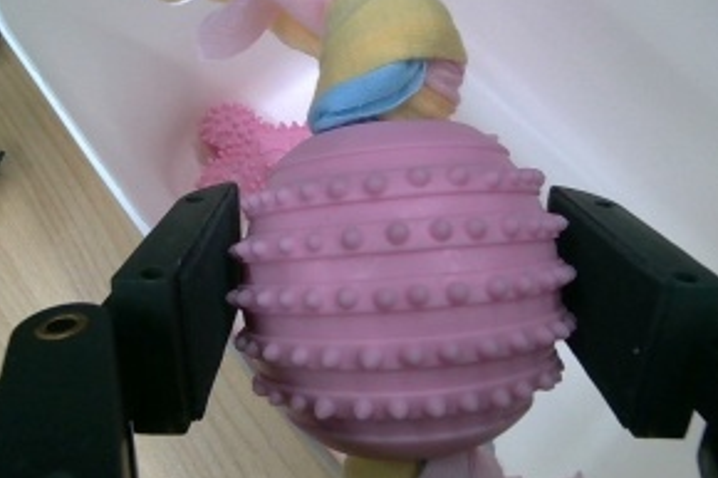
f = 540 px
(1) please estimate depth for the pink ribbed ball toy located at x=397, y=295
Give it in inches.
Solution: Roughly 2.8 in.
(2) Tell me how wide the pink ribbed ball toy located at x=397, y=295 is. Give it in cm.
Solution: Roughly 4.8 cm.
